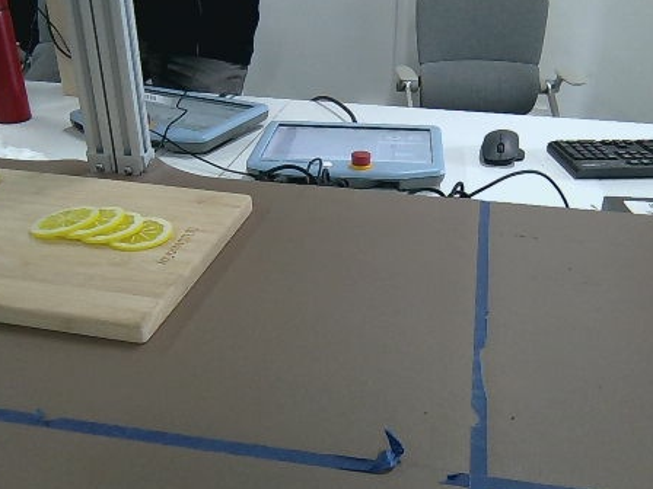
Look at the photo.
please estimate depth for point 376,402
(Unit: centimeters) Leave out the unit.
43.0

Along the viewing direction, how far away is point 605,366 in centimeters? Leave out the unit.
46.4

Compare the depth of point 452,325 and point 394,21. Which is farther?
point 394,21

